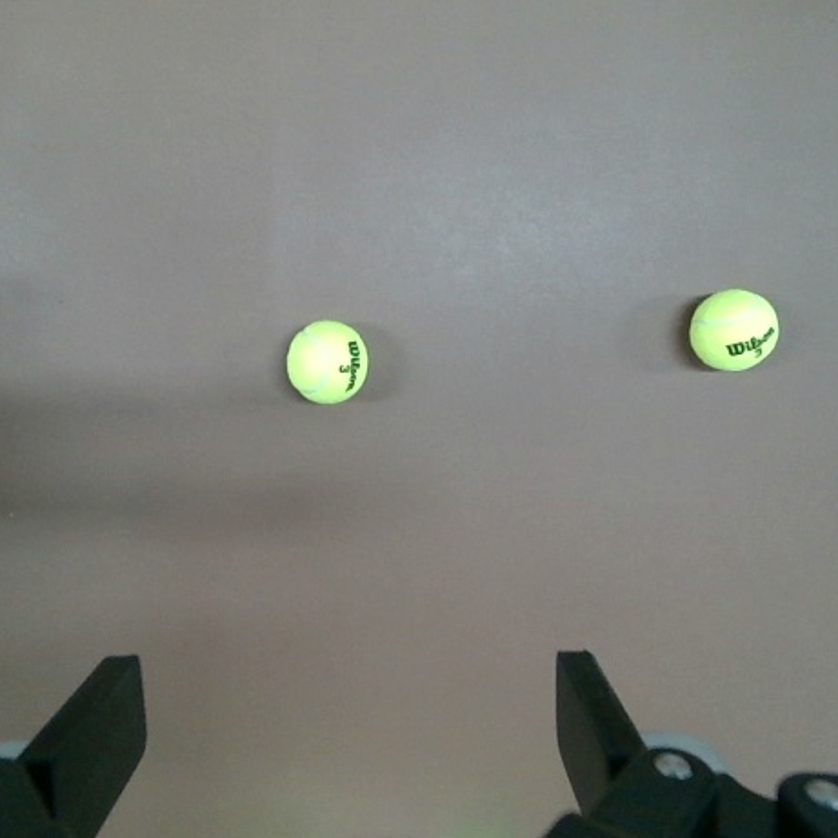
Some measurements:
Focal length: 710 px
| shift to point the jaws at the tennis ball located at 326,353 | 4.1 cm to the left, then 5.8 cm up |
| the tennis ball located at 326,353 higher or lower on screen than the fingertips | higher |
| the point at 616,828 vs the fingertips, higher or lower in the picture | lower |
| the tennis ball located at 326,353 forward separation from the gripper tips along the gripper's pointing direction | 40.2 cm |
